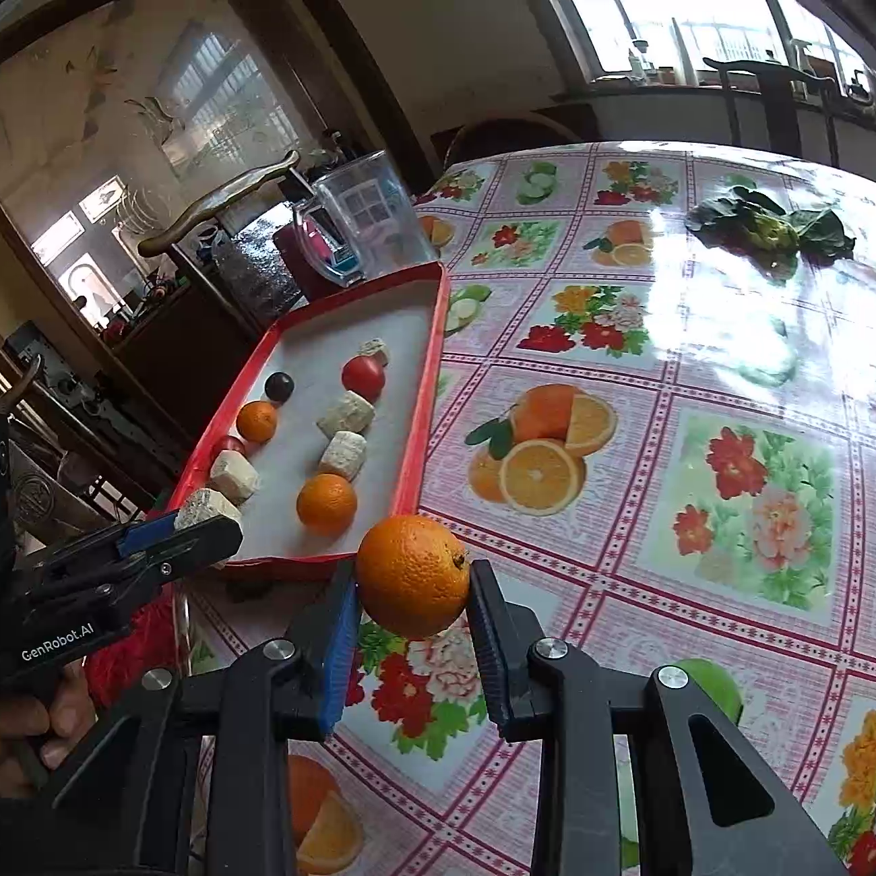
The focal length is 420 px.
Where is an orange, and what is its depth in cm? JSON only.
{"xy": [409, 560], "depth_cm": 10.8}
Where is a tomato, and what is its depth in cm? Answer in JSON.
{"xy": [360, 375], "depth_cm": 29.1}
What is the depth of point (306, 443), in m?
0.307
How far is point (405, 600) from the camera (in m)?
0.105
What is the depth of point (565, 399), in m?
0.230
